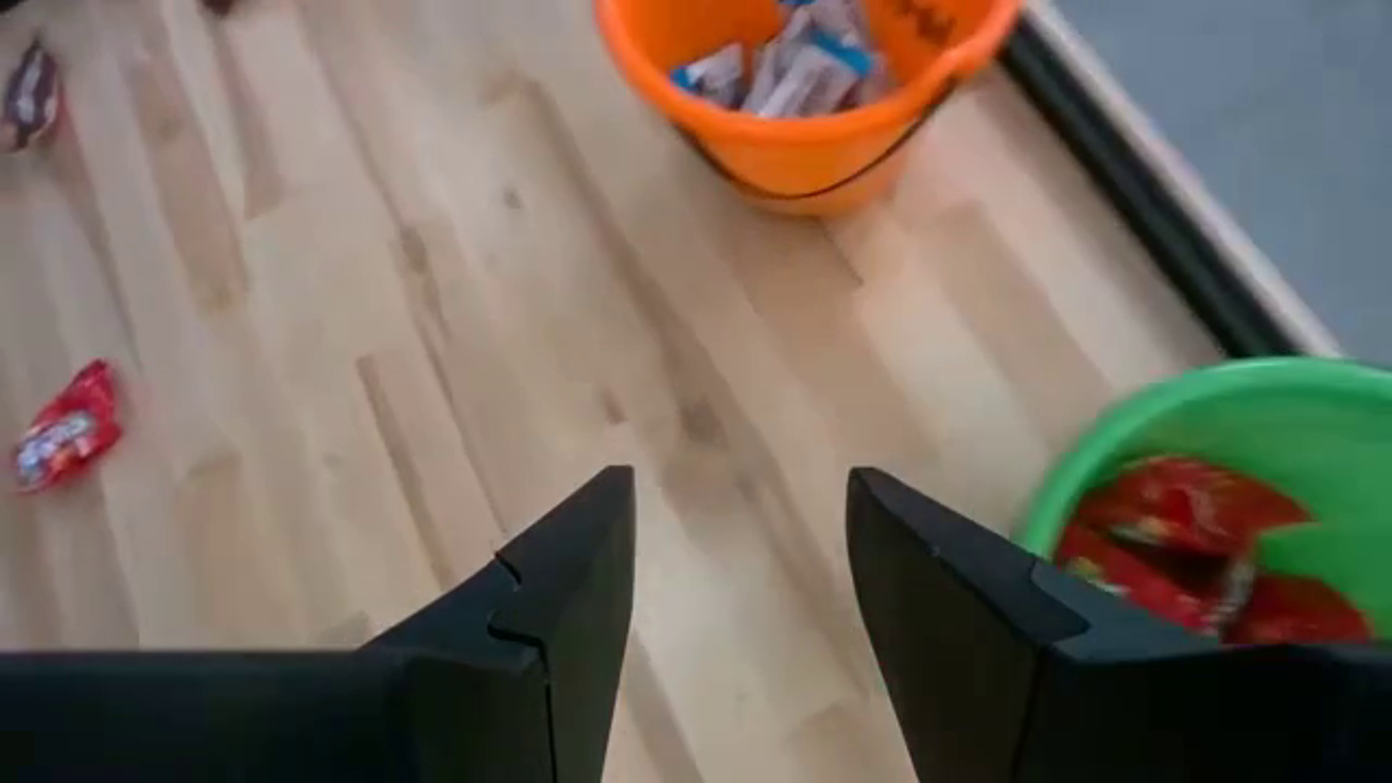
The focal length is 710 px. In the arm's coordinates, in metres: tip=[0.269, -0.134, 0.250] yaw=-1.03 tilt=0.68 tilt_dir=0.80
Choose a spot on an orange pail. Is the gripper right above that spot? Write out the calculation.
Orange pail: pixel (814, 164)
Going straight down, the gripper lands at: (818, 572)
Gap right in the image ≈ 0.009 m
Gap up in the image ≈ 0.147 m
Image right, in the arm's axes = (cos(yaw), sin(yaw)) = (cos(-1.03), sin(-1.03)) = (0.515, -0.857)
Image up, in the arm's axes = (-sin(yaw), cos(yaw)) = (0.857, 0.515)
Move = gap right × image right + gap up × image up = 0.009 × (0.515, -0.857) + 0.147 × (0.857, 0.515) = (0.131, 0.068) m
New position = tip + move = (0.269, -0.134) + (0.131, 0.068) = (0.400, -0.066) m
Length of the move = √(0.131² + 0.068²) = 0.148 m
Lined up (within 0.02 m)? 0.148 ≥ 0.02, so no
